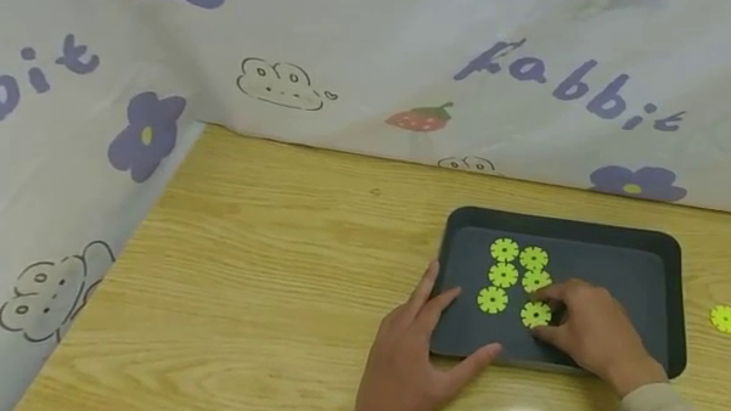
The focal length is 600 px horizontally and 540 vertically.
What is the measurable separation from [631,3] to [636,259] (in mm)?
365

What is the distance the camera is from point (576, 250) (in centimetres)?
67.5

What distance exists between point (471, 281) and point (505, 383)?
123 millimetres

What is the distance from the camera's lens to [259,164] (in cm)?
79.8

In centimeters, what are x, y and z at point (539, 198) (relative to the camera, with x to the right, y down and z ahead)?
(20.8, -0.6, 70.7)

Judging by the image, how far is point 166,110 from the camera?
770 mm

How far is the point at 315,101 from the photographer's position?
69.0 centimetres

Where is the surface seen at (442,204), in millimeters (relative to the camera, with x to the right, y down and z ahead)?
(89, 0, 716)

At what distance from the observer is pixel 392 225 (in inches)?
28.06

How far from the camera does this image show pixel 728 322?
0.595 metres

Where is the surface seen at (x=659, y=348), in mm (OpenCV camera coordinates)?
(301, 170, 586)

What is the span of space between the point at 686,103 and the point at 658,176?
5.95 inches

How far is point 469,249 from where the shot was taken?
26.78 inches

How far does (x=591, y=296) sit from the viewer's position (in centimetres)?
53.8

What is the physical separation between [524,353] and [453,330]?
0.077 m

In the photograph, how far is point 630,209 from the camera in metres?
0.694

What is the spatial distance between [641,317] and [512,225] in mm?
185
